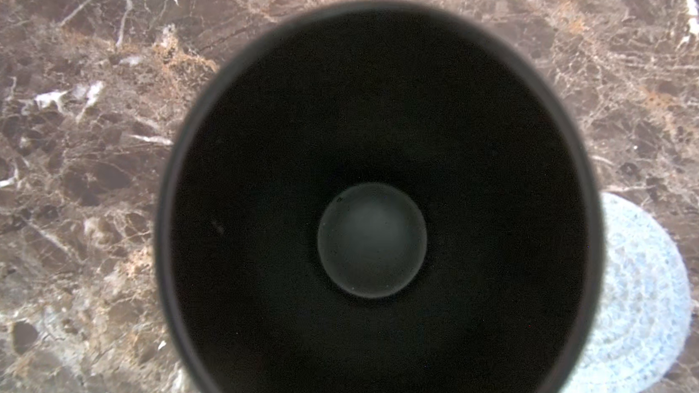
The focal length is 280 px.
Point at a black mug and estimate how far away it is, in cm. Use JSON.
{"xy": [378, 238], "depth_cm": 14.9}
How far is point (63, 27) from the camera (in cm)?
18.5
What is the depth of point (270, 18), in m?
0.183
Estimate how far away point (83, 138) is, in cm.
17.6
